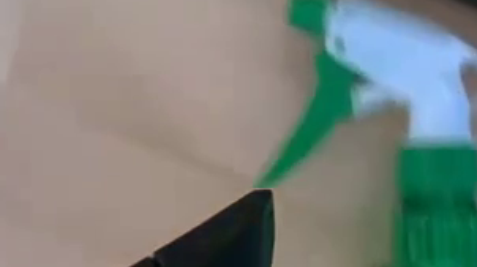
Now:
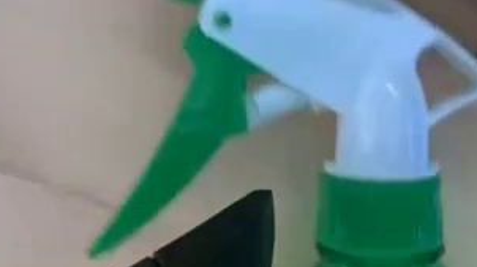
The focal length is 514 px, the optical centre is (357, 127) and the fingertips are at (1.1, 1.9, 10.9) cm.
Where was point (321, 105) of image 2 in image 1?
[401, 99]
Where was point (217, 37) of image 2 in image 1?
[334, 54]
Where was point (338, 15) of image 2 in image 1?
[411, 37]
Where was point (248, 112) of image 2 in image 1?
[353, 104]
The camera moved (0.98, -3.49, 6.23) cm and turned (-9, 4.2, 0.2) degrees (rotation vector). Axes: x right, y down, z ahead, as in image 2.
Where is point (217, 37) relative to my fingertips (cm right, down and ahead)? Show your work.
Same point in image 1: (334, 54)
Lens distortion: small
Without the rotation = (334, 54) rotated by (9, -4.2, -0.2) degrees = (294, -32)
Shift in x = 294 - 217 = 77 px
Pixels from centre = 294 - 357 = -63 px
Depth = (focal length * move right - pixels from centre * move ahead) / shift = (514 * 0.98 - (-63) * 6.23) / 77 = (503.72 - (-392.49)) / 77 = 896.21 / 77 = 11.6 cm
Right of the camera = (x - centre x) * depth / focal length = (217 - 357) * 11.6 / 514 = -3.2 cm
Down from the camera = (y - centre y) * depth / focal length = (37 - 127) * 11.6 / 514 = -2.0 cm
From the fingertips = (right, down, depth) - fingertips = (-3.2, -2.0, 11.6) - (1.1, 1.9, 10.9) = (-4.3, -3.9, 0.7) cm
If I closed now, would that point be between the fingertips? no
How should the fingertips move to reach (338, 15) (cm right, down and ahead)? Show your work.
Same point in image 1: (411, 37)
Lens distortion: small
Without the rotation = (411, 37) rotated by (9, -4.2, -0.2) degrees = (374, -49)
Shift in y = -49 - 15 = -64 px
Pixels from centre = -49 - 127 = -176 px
Depth = (focal length * move down - pixels from centre * move ahead) / shift = (514 * (-3.49) - (-176) * 6.23) / (-64) = (-1793.86 - (-1096.48)) / (-64) = -697.38 / (-64) = 10.9 cm
Right of the camera = (x - centre x) * depth / focal length = (338 - 357) * 10.9 / 514 = -0.4 cm
Down from the camera = (y - centre y) * depth / focal length = (15 - 127) * 10.9 / 514 = -2.4 cm
From the fingertips = (right, down, depth) - fingertips = (-0.4, -2.4, 10.9) - (1.1, 1.9, 10.9) = (-1.5, -4.3, 0.0) cm
If I closed now, would that point be between the fingertips? no
